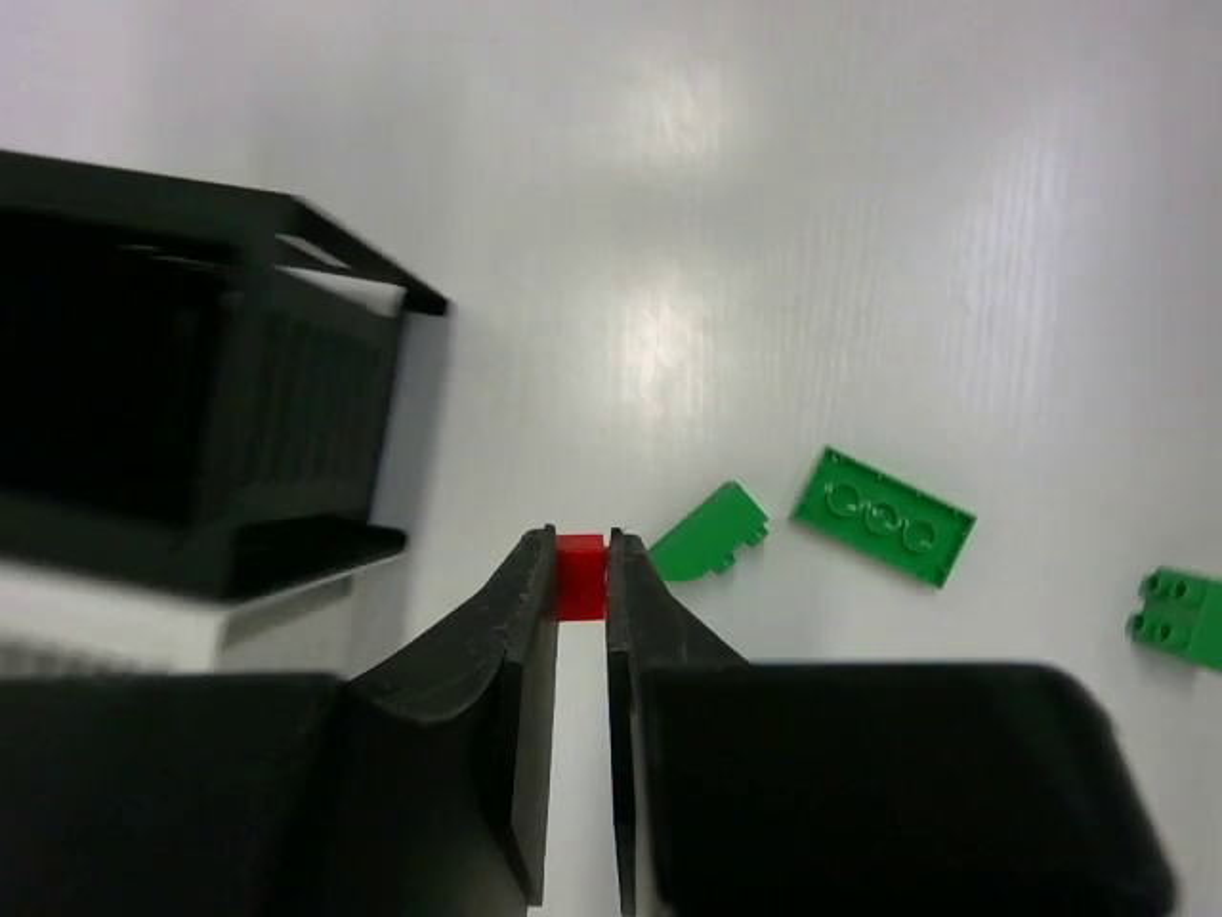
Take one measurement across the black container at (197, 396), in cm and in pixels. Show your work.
Real size: about 10.5 cm
Edge pixels: (170, 587), (229, 188)
Size in the image = sqrt((229 - 170)^2 + (587 - 188)^2) = 403 px
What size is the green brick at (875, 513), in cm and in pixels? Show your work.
Real size: about 6.3 cm
Edge pixels: (808, 481), (958, 553)
Size in the image = sqrt((958 - 808)^2 + (553 - 481)^2) = 166 px
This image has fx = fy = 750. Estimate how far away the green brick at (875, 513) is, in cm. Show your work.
Distance from the camera = focal length * real size / size in the image = 750 * 6.3 / 166 = 28.5 cm
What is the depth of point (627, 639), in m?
0.091
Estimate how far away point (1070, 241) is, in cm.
29.4
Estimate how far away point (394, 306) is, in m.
0.309
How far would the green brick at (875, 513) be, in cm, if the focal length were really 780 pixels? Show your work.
Distance from the camera = focal length * real size / size in the image = 780 * 6.3 / 166 = 29.6 cm
